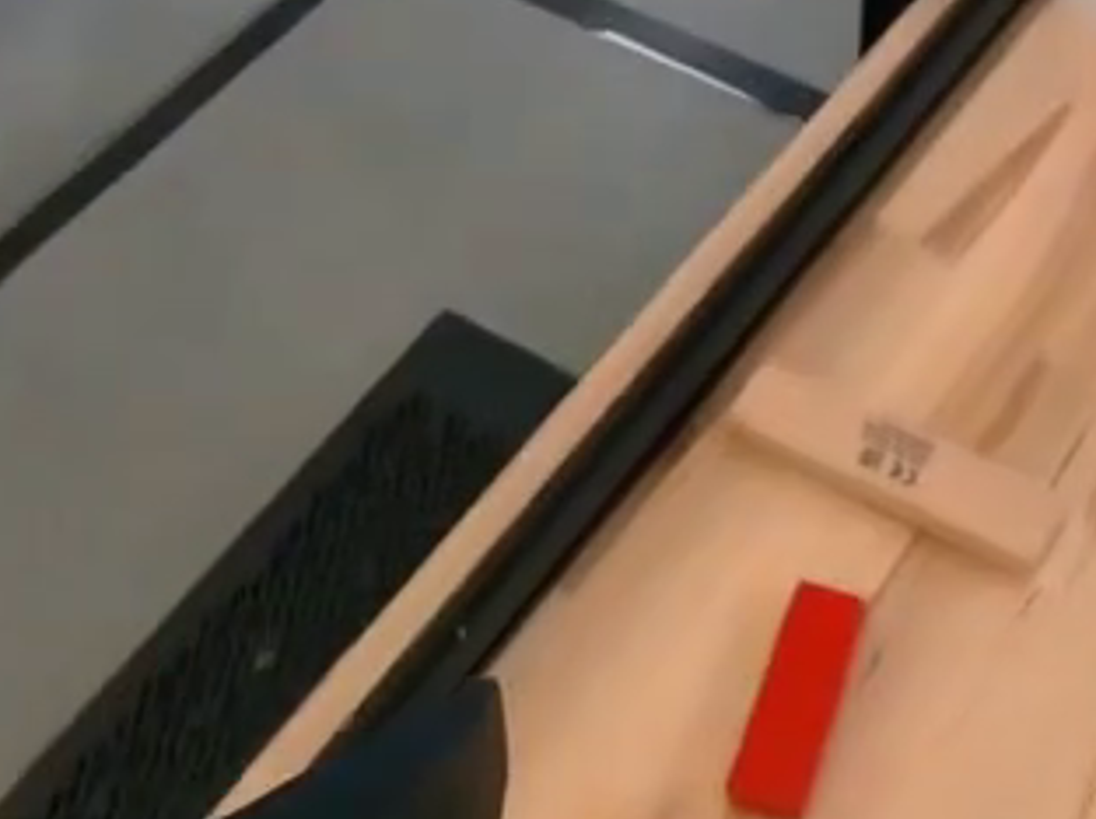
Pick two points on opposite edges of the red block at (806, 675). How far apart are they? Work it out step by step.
Real span ≈ 7.9 cm
Endpoints: (759, 818), (835, 589)
Span in pixels = √((835 - 759)² + (818 - 589)²) = 241 px
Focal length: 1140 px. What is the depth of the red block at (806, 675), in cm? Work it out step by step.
Distance from the camera = focal length × real span / span in pixels = 1140 × 7.9 / 241 = 37.4 cm
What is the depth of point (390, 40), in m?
1.82
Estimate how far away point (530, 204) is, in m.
1.62
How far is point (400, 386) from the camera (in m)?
0.77
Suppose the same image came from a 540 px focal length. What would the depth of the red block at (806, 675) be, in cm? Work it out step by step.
Distance from the camera = focal length × real span / span in pixels = 540 × 7.9 / 241 = 17.7 cm
